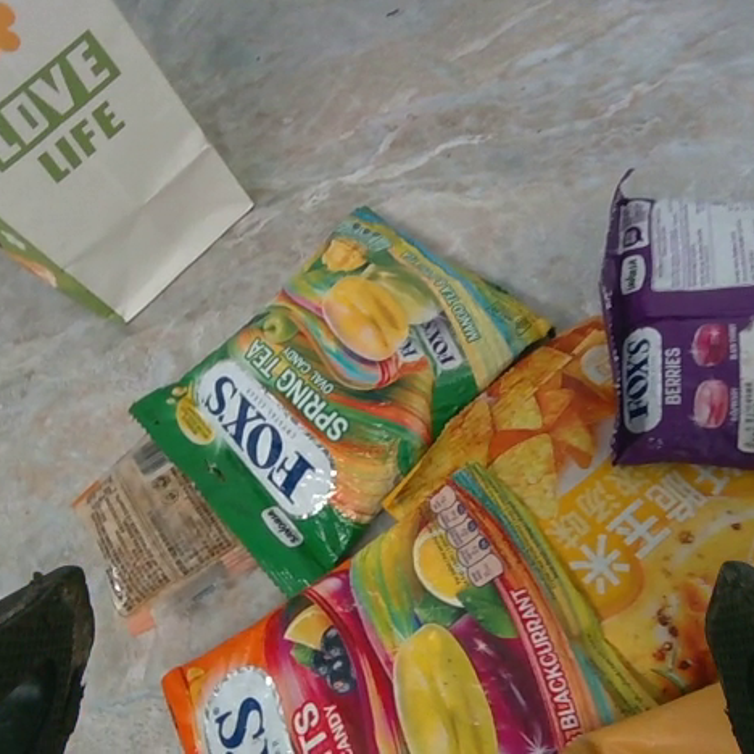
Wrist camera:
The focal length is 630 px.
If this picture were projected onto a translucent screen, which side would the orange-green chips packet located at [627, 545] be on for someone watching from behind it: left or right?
left
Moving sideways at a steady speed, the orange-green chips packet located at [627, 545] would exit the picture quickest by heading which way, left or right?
right
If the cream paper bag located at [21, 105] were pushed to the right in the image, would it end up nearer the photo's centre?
yes
